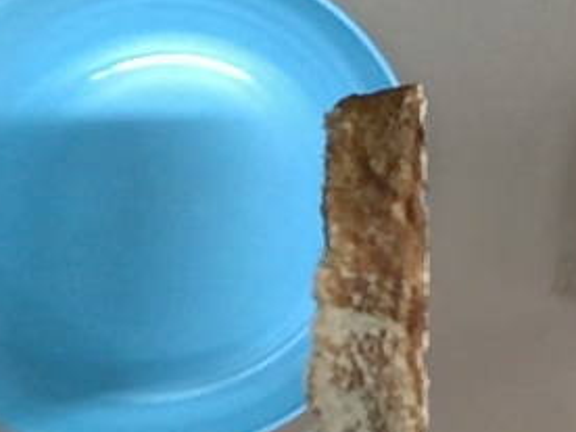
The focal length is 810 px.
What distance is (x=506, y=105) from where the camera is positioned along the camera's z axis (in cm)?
37.7

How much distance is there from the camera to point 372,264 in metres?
0.110

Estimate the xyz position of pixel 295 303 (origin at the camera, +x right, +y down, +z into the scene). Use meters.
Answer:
(0.004, 0.038, 0.355)

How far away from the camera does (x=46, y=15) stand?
0.964 ft

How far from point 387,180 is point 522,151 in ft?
0.954

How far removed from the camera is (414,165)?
0.117 meters

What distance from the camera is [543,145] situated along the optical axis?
0.391 metres

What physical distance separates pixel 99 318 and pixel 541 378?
234 millimetres

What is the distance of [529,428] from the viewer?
0.429 meters

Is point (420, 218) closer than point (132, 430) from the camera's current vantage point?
Yes

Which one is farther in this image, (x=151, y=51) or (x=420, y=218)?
(x=151, y=51)

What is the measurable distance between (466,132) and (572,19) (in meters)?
0.080

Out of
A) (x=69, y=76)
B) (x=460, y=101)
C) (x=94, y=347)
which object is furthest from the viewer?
(x=460, y=101)

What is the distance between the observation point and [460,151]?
1.229 feet

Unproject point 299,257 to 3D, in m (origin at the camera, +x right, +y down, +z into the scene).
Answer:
(0.006, 0.018, 0.351)

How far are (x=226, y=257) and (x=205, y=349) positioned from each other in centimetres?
3.9

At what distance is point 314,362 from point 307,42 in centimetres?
23.3

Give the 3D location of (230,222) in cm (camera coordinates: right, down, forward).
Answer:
(-2.2, 0.2, 33.8)

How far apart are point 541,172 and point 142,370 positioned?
0.686 ft

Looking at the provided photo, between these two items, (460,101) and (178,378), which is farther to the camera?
(460,101)

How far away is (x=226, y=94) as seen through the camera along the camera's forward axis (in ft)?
1.071

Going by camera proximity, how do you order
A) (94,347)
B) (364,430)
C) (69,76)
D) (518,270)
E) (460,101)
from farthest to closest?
1. (518,270)
2. (460,101)
3. (94,347)
4. (69,76)
5. (364,430)

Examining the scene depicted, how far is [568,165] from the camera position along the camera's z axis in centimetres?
39.8
